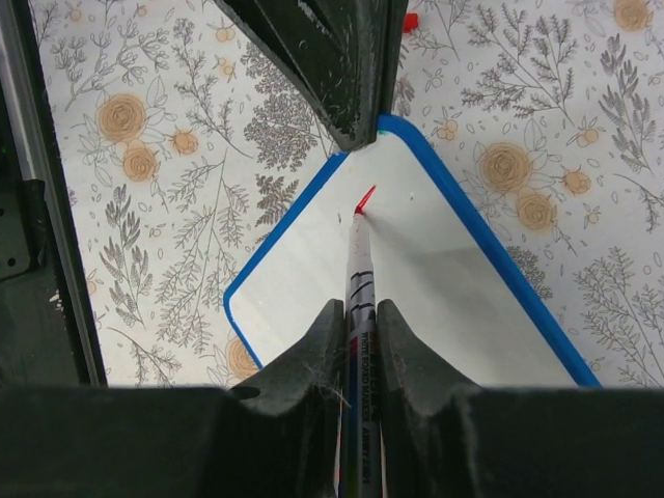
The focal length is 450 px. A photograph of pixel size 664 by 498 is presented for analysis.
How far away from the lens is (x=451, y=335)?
0.574ft

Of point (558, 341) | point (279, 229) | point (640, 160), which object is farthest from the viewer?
point (640, 160)

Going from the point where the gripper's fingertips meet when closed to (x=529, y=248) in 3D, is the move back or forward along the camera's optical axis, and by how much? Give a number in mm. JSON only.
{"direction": "forward", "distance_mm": 178}

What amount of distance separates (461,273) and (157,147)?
0.287 m

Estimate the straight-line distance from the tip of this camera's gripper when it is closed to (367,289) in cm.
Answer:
0.7

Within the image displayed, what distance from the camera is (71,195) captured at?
36.7cm

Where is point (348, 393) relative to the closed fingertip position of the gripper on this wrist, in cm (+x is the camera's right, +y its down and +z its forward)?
(-0.6, 1.7, -3.5)

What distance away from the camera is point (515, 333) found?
6.06 inches

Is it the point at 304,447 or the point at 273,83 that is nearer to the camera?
the point at 304,447

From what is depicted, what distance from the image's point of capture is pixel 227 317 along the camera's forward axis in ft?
1.028

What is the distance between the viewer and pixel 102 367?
35.2 centimetres

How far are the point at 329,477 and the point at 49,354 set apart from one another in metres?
0.348

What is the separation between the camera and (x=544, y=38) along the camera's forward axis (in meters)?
0.341

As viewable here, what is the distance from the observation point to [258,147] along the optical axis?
355 millimetres

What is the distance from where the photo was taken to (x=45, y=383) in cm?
35.2

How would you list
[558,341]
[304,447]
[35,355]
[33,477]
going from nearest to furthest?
1. [33,477]
2. [304,447]
3. [558,341]
4. [35,355]

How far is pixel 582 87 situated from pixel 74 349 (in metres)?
0.440

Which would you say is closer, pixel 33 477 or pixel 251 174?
pixel 33 477

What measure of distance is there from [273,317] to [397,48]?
16.9 centimetres

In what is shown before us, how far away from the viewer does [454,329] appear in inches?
6.79

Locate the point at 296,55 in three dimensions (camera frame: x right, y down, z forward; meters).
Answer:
(-0.013, -0.069, 0.162)

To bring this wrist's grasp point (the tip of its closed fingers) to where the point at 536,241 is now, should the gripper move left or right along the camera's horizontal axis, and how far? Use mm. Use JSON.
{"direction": "right", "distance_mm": 145}

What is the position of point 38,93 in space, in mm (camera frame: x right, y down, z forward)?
(-236, -125, 378)

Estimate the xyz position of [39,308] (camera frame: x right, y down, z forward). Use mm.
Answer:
(-225, 46, 359)

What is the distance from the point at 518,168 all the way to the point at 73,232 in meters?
0.350

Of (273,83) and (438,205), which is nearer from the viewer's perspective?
(438,205)

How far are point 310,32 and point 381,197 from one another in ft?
0.207
